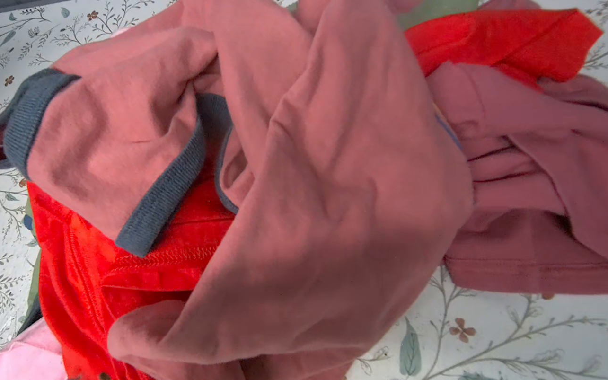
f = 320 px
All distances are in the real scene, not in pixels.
How much distance lies between the spot at (205, 48) and the spot at (236, 11), point to point? 24 millimetres
How far from the camera would you say the spot at (191, 350) is? 121 millimetres
Say the depth of the spot at (205, 48). 157 millimetres
Give me the depth of the spot at (188, 234). 161 millimetres
How distant is the spot at (51, 213) from the spot at (188, 234)? 90 millimetres
what depth is the spot at (56, 291) at 171 millimetres
From where this photo was taken, how far away is the spot at (345, 101)? 170 millimetres
